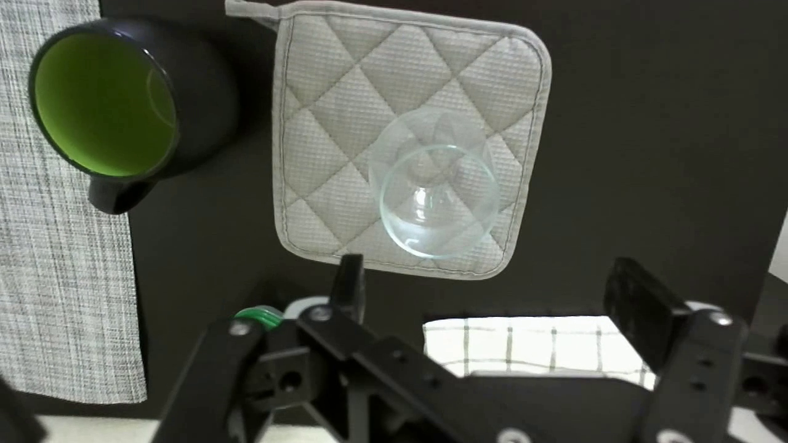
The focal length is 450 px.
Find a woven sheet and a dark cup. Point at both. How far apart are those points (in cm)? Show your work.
Woven sheet: pixel (69, 334), depth ≈ 44.7 cm
Dark cup: pixel (135, 91), depth ≈ 32.5 cm
Difference across the image ≈ 24.6 cm
Depth difference = 44.7 - 32.5 = 12.2 cm
Total distance = √(difference across the image² + depth difference²) = √(24.6² + 12.2²) = 27.5 cm
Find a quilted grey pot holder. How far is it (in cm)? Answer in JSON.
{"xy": [376, 62], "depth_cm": 34.2}
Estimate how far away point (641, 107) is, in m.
0.35
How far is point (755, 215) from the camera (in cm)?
37.6
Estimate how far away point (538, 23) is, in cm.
33.0
